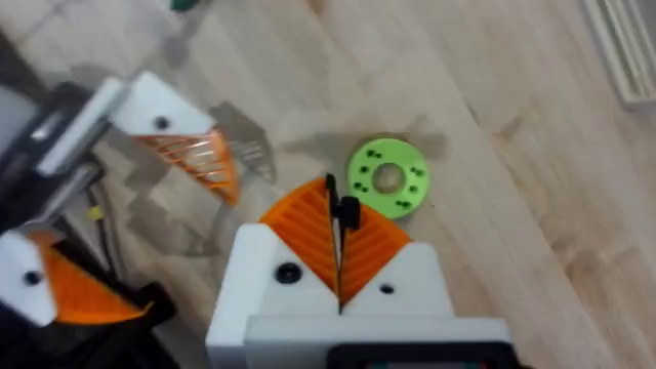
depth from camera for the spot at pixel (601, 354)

45.8 cm

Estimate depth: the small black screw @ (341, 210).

18.0 cm

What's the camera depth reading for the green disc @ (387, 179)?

42.1 cm

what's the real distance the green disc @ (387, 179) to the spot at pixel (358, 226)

25.0 cm

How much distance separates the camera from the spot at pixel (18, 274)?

23.7 cm

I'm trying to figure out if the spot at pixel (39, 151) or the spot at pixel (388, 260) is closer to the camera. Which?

the spot at pixel (388, 260)

